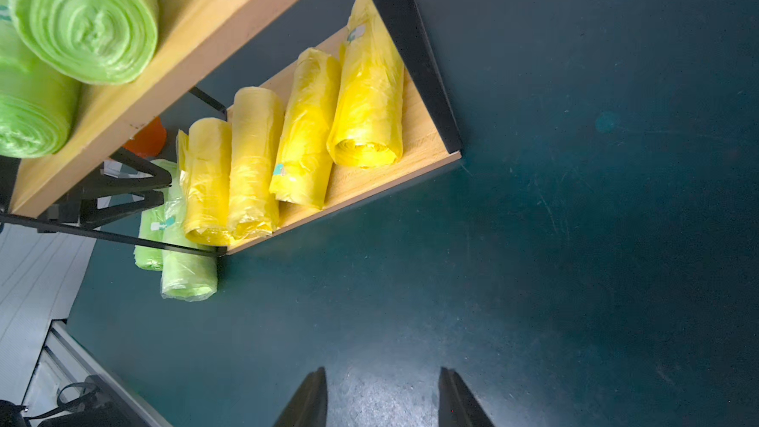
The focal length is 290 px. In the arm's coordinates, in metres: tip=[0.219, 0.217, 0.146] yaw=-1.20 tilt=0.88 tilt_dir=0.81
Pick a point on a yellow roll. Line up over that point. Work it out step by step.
Yellow roll: pixel (300, 178)
Going straight down, the gripper lands at: (459, 356)
Error right in the picture ≈ -0.119 m
Error up in the picture ≈ 0.136 m
Picture right, in the arm's axes = (cos(yaw), sin(yaw)) = (cos(-1.20), sin(-1.20)) = (0.362, -0.932)
Picture up, in the arm's axes = (-sin(yaw), cos(yaw)) = (0.932, 0.362)
Move = error right · picture right + error up · picture up = -0.119 · (0.362, -0.932) + 0.136 · (0.932, 0.362) = (0.084, 0.160) m
Target = tip + move = (0.219, 0.217) + (0.084, 0.160) = (0.303, 0.377) m
Length of the move = √(0.084² + 0.160²) = 0.181 m
Lined up already (within 0.02 m)? 0.181 ≥ 0.02, so no
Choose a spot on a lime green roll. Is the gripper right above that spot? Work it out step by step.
Lime green roll: pixel (83, 18)
Going straight down, the gripper lands at: (459, 356)
Error right in the picture ≈ -0.100 m
Error up in the picture ≈ 0.130 m
Picture right, in the arm's axes = (cos(yaw), sin(yaw)) = (cos(-1.20), sin(-1.20)) = (0.362, -0.932)
Picture up, in the arm's axes = (-sin(yaw), cos(yaw)) = (0.932, 0.362)
Move = error right · picture right + error up · picture up = -0.100 · (0.362, -0.932) + 0.130 · (0.932, 0.362) = (0.085, 0.140) m
Target = tip + move = (0.219, 0.217) + (0.085, 0.140) = (0.304, 0.357) m
Length of the move = √(0.085² + 0.140²) = 0.164 m
Lined up (within 0.02 m)? 0.164 ≥ 0.02, so no
